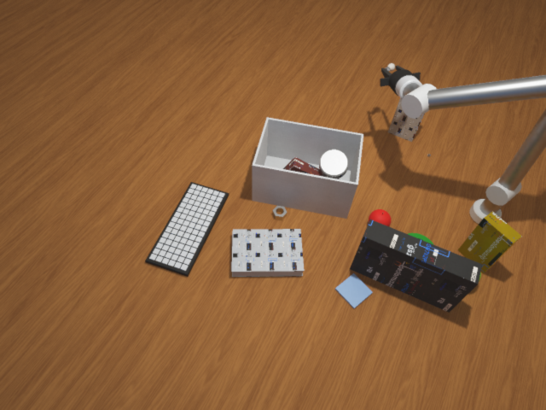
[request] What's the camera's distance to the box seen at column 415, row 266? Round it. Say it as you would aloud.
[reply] One hundred five centimetres
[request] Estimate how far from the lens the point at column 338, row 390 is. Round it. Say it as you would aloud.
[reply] One hundred one centimetres
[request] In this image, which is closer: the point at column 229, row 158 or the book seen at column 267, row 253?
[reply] The book seen at column 267, row 253
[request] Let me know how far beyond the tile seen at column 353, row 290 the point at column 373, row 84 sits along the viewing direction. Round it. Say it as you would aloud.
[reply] Fifty-three centimetres
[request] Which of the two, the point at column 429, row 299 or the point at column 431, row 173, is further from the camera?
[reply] The point at column 431, row 173
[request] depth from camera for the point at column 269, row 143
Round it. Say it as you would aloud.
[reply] One hundred thirty-nine centimetres
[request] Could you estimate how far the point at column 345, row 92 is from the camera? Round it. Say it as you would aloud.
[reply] One hundred sixty-five centimetres
